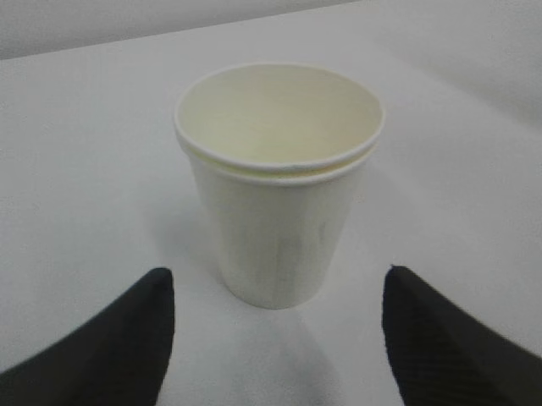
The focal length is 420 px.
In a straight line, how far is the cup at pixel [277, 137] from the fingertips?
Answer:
73 mm
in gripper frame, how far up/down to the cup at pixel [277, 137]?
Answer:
31 mm up
